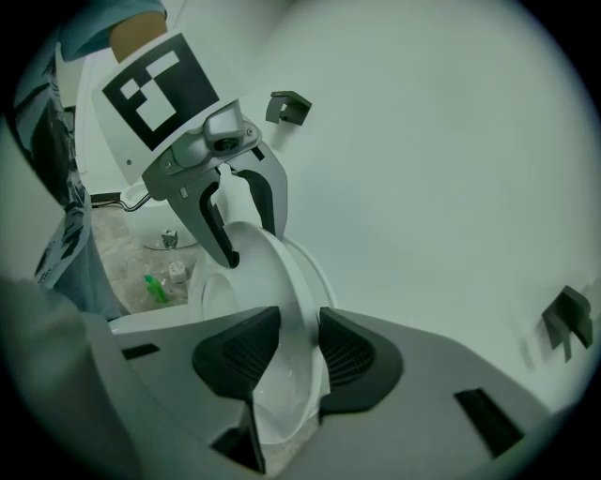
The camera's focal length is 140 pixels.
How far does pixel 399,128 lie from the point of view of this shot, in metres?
I'd estimate 0.270 m.
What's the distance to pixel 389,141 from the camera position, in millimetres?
Roughly 296 mm from the viewpoint.
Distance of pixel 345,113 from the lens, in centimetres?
It's about 36.5 cm away.
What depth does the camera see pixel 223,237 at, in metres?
Close to 0.130 m.
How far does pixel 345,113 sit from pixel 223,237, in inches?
I get 20.5 in.
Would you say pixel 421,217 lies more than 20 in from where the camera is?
No.
